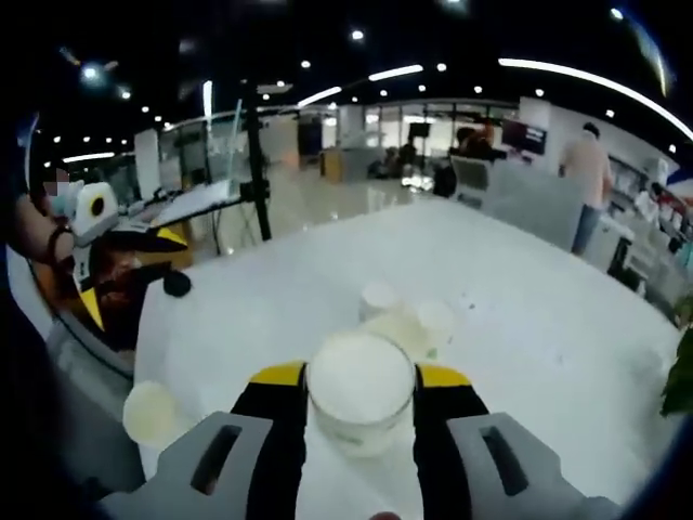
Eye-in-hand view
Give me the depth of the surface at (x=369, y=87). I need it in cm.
around 453.7cm
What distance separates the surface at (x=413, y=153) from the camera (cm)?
around 477.4cm
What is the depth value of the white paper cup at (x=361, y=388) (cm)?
around 9.4cm
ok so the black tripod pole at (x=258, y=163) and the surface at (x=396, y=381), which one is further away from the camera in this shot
the black tripod pole at (x=258, y=163)
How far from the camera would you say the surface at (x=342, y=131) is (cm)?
around 501.8cm
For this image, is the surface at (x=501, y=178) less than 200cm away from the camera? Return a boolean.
true
